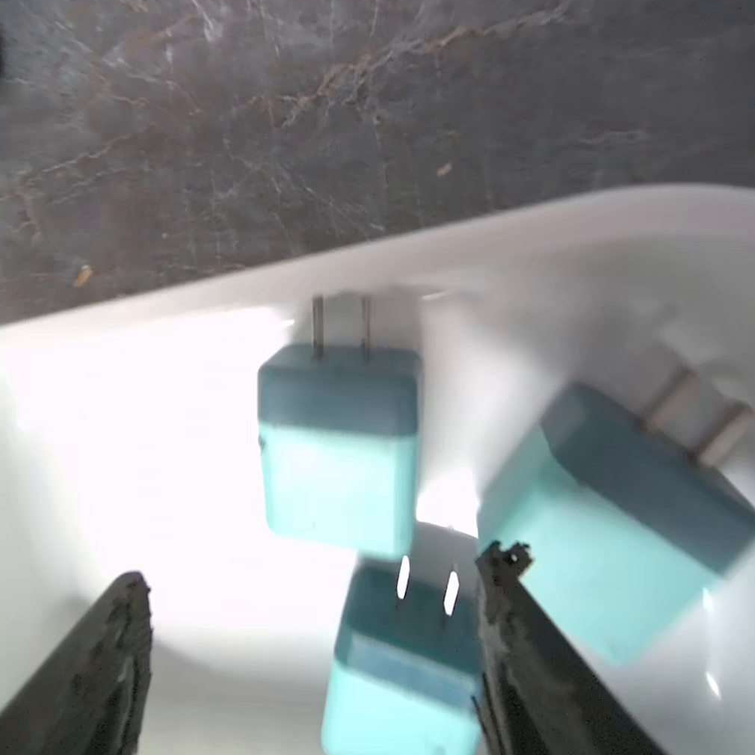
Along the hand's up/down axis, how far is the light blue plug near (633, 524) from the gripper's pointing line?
0.6 centimeters up

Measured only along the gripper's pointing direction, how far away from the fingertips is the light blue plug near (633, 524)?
1.8 centimeters

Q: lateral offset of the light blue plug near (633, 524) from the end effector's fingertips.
6.9 centimeters right

